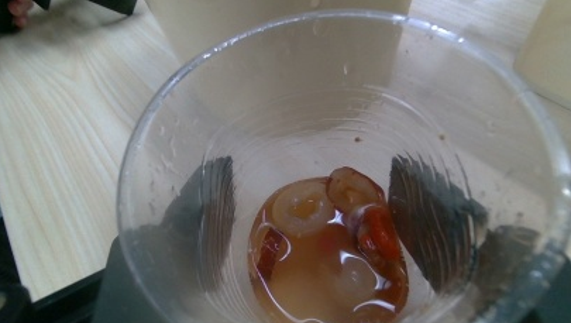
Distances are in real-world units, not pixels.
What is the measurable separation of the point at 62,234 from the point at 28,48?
0.220 meters

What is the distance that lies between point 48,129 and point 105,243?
11.2 cm

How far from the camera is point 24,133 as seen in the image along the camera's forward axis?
0.215 metres

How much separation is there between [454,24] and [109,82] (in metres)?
0.265

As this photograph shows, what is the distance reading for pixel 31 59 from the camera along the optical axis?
0.269 m

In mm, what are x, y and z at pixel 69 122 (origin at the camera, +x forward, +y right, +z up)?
(217, -154, 28)

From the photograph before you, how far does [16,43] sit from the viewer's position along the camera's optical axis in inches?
11.39

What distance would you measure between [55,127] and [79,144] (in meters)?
0.031

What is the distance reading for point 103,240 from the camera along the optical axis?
0.161 m

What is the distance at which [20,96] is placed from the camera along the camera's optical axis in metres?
0.240

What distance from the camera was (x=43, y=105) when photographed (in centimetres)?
23.1

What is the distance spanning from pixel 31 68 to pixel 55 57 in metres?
0.021

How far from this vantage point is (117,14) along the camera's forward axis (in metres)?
0.297

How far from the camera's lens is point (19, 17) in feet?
0.963

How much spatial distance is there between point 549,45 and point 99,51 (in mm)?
321

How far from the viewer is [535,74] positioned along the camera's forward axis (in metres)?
0.175

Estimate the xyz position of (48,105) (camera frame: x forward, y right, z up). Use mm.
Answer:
(231, -180, 43)

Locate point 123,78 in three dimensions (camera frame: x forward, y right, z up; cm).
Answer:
(23.8, -12.7, 6.5)
